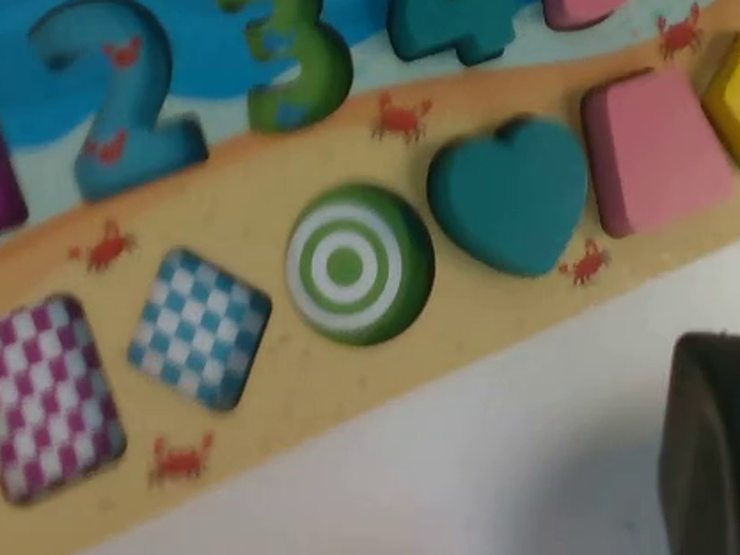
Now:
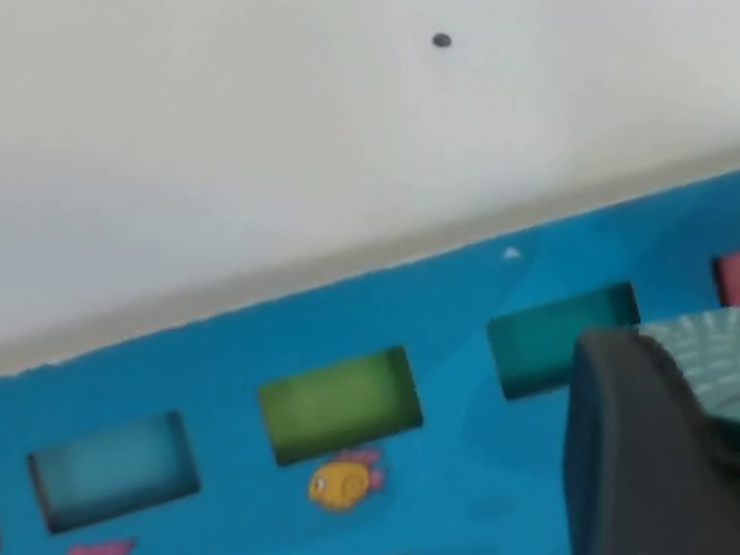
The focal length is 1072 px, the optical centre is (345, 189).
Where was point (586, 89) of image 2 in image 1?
out of view
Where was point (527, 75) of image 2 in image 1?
out of view
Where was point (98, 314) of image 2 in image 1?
out of view
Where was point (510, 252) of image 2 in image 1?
out of view
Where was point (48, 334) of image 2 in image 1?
out of view
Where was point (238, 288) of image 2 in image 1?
out of view
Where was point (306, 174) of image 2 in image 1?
out of view
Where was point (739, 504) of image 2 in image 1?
on the gripper
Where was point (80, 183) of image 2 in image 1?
out of view
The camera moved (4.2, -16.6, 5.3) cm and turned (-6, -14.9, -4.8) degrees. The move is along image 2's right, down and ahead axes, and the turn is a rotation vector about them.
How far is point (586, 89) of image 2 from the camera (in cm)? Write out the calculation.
In image 1: out of view, so can't triangulate
Estimated depth ≈ 18.4 cm
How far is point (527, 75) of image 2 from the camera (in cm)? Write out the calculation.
In image 1: out of view, so can't triangulate
Estimated depth ≈ 18.4 cm
